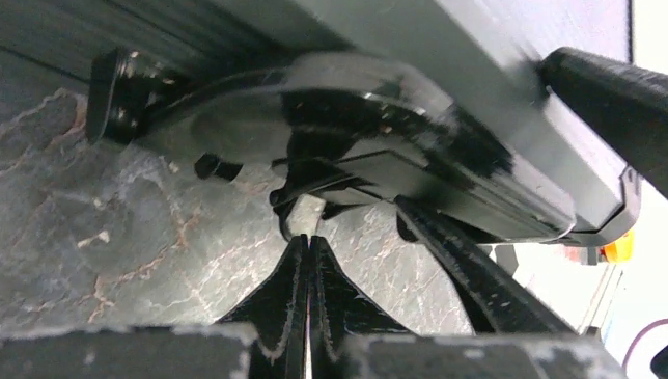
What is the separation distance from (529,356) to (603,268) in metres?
0.667

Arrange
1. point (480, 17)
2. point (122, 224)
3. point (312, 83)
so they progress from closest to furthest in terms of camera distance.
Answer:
point (312, 83), point (480, 17), point (122, 224)

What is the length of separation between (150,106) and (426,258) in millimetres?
207

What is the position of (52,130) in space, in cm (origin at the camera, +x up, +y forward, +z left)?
(1.6, 12.0, 7.8)

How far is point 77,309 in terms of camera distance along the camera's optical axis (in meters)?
0.122

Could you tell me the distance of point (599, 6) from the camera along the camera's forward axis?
0.627ft

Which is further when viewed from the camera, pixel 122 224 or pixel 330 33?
pixel 122 224

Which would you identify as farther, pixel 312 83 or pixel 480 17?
pixel 480 17

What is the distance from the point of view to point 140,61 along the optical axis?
0.085 meters

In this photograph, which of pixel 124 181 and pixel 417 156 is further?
pixel 124 181

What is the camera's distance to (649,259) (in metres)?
0.677

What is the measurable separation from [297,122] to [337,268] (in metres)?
0.048

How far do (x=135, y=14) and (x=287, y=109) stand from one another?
0.030 m

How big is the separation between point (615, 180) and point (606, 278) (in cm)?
51.3

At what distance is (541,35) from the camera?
0.420ft

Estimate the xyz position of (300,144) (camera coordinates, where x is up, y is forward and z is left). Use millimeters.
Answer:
(9, 87, 7)

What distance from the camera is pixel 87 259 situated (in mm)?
125

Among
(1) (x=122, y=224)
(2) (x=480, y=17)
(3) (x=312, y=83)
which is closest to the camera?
(3) (x=312, y=83)

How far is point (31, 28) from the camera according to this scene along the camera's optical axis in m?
0.082

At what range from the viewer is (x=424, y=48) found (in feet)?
0.278

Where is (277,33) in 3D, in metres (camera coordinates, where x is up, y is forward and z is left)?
(0.026, 0.073, 0.009)

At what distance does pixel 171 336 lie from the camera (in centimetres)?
3.3

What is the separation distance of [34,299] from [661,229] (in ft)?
2.533
